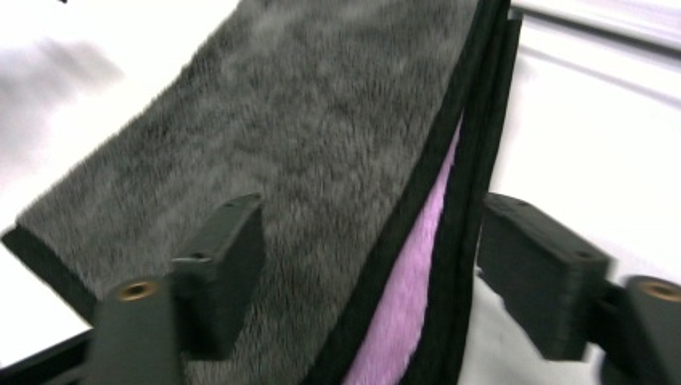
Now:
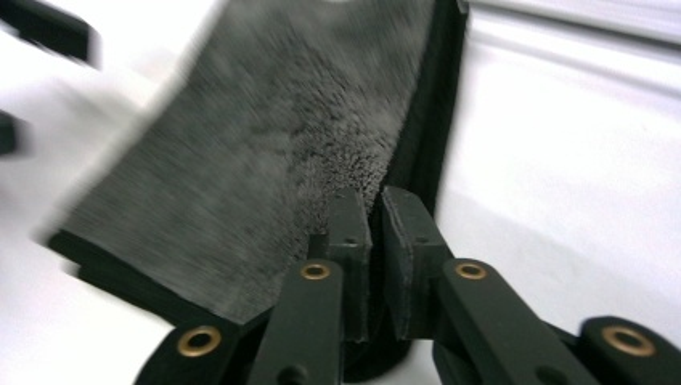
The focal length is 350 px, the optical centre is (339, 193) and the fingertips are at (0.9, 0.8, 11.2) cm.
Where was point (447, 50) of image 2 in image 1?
[492, 63]
